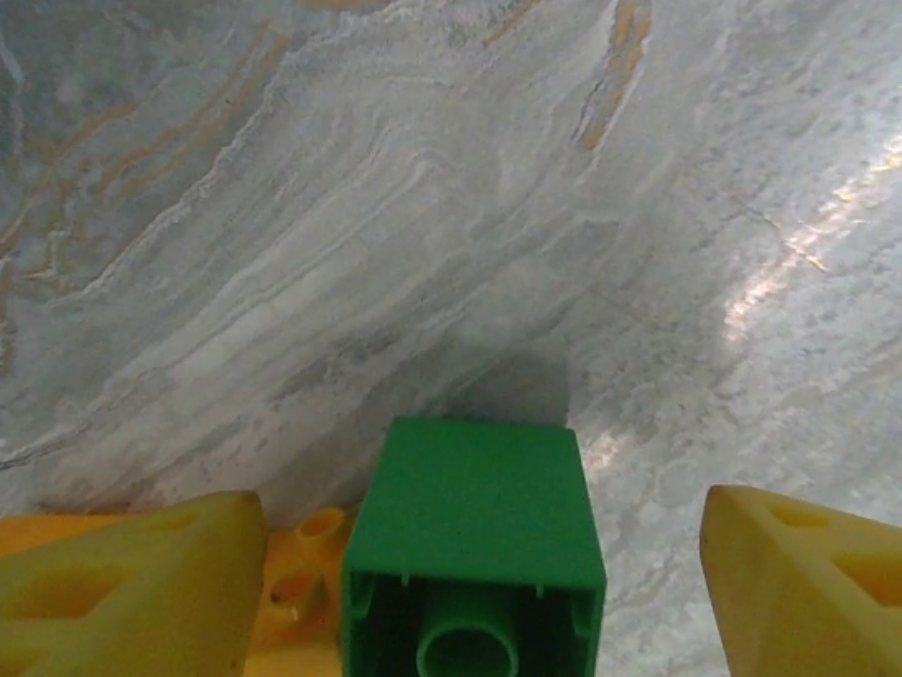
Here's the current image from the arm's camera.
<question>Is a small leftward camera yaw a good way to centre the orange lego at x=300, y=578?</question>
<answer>yes</answer>
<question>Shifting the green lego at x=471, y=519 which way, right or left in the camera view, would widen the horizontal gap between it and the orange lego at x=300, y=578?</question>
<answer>right</answer>
